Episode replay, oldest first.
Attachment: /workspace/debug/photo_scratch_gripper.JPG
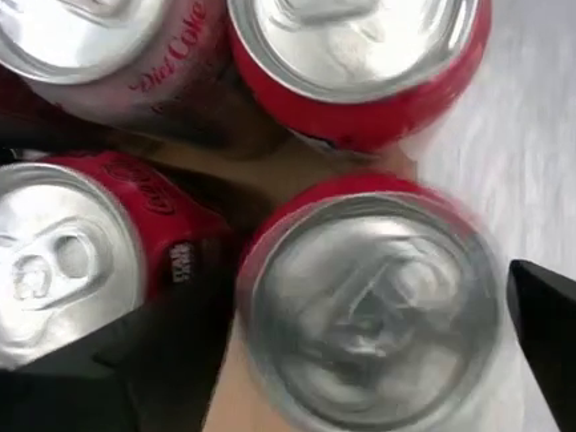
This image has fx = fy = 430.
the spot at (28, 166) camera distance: 108 millimetres
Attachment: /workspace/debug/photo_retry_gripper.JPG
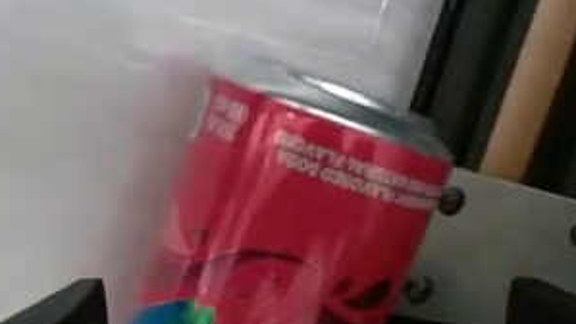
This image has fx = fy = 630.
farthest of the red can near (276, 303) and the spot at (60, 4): the spot at (60, 4)
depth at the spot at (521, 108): 213 millimetres
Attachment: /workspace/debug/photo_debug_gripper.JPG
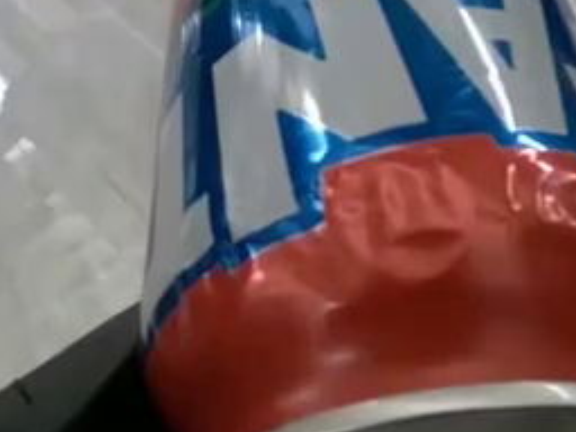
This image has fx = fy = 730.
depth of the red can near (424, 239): 64 millimetres
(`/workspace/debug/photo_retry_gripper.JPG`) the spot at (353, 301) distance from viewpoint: 138 millimetres
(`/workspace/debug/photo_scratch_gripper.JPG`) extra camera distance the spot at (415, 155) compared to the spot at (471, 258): 160 millimetres
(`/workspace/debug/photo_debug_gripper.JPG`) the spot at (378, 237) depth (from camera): 65 millimetres
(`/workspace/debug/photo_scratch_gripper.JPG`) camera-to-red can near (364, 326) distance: 91 millimetres
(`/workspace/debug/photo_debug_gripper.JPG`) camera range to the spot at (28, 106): 180 millimetres
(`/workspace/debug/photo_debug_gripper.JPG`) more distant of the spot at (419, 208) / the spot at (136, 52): the spot at (136, 52)
